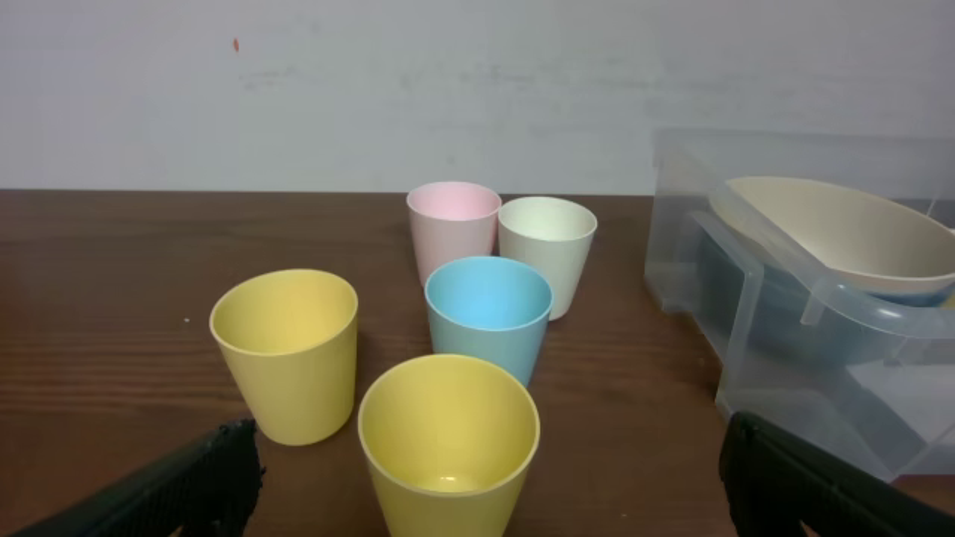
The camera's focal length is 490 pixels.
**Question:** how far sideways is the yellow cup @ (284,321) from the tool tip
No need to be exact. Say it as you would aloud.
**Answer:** Twelve centimetres left

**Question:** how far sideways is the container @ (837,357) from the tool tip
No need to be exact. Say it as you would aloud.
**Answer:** Eighteen centimetres right

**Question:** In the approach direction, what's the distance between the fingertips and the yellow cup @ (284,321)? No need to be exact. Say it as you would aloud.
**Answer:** Eighteen centimetres

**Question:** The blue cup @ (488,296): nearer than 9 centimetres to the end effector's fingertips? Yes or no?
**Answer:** No

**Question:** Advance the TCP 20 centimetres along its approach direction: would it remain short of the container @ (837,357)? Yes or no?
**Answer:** No

